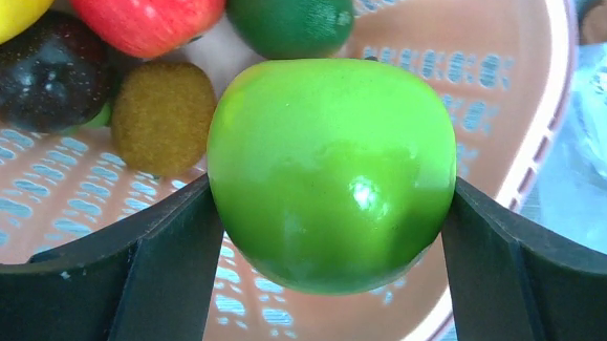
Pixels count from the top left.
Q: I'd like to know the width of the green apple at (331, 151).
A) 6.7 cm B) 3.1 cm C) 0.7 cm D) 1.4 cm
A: A
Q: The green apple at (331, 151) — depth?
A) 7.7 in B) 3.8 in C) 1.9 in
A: B
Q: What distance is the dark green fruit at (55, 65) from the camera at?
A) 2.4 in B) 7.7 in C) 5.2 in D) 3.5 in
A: B
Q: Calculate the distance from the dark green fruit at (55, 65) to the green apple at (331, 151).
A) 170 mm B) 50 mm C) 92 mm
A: A
